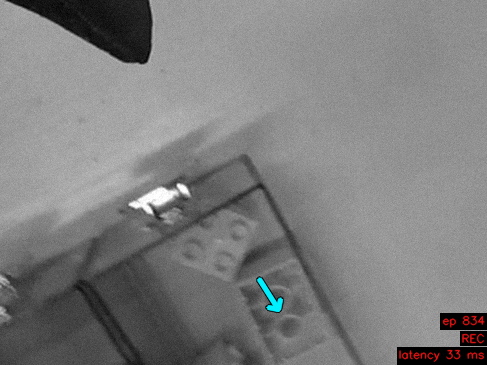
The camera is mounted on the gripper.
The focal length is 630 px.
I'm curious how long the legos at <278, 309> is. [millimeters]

54 millimeters

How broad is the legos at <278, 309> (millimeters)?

33 millimeters

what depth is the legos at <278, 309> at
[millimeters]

296 millimeters

